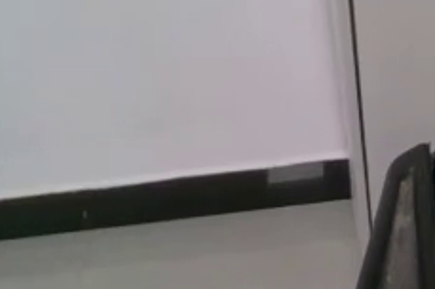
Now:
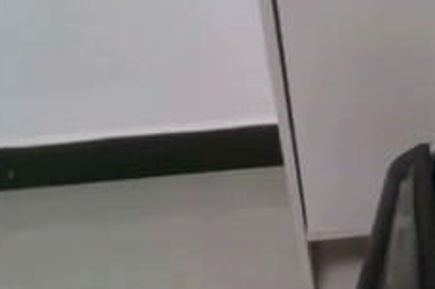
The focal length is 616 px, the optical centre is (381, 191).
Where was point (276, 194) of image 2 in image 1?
[342, 228]
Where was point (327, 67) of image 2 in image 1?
[400, 90]
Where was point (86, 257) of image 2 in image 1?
[160, 288]
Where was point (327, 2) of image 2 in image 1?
[402, 32]
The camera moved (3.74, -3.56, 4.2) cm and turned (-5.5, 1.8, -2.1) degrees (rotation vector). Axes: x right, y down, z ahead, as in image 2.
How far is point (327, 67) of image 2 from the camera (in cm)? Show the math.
Same point in image 1: (400, 90)
Lens distortion: small
Corrected for the turn = (400, 90) rotated by (5.5, -1.8, 2.1) degrees = (386, 29)
Disparity in x = 386 - 327 = 59 px
Pixels from centre = 386 - 381 = 5 px
Depth = (focal length * move right - pixels from centre * move ahead) / disparity = (616 * 3.74 - 5 * 4.2) / 59 = (2303.84 - 21) / 59 = 2282.84 / 59 = 38.7 cm
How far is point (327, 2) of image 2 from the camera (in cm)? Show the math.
Same point in image 1: (402, 32)
Lens distortion: small
Corrected for the turn = (402, 32) rotated by (5.5, -1.8, 2.1) degrees = (390, -32)
Disparity in x = 390 - 327 = 63 px
Pixels from centre = 390 - 381 = 9 px
Depth = (focal length * move right - pixels from centre * move ahead) / disparity = (616 * 3.74 - 9 * 4.2) / 63 = (2303.84 - 37.8) / 63 = 2266.04 / 63 = 36.0 cm
